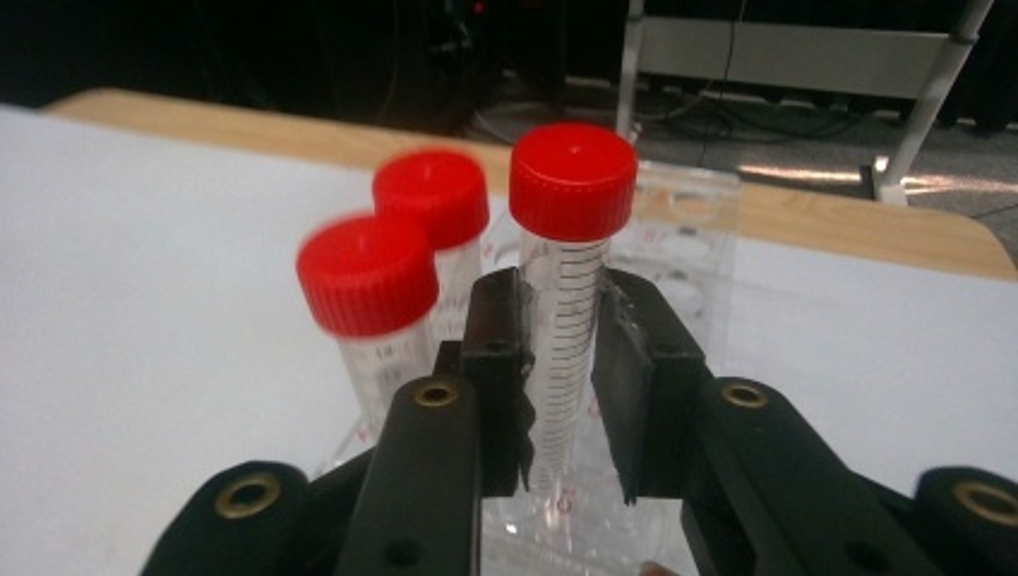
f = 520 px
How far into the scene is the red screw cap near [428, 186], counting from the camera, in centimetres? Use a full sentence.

From the lens, the red screw cap near [428, 186] is about 9.2 centimetres away.

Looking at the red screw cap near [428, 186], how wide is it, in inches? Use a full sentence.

A grasp on the red screw cap near [428, 186] requires a jaw opening of about 0.8 inches.

